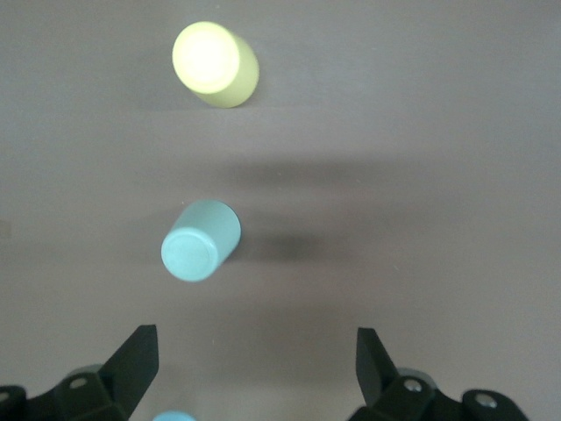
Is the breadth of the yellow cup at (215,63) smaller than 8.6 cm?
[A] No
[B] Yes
[B] Yes
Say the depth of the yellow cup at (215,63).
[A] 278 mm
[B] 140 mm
[A] 278 mm
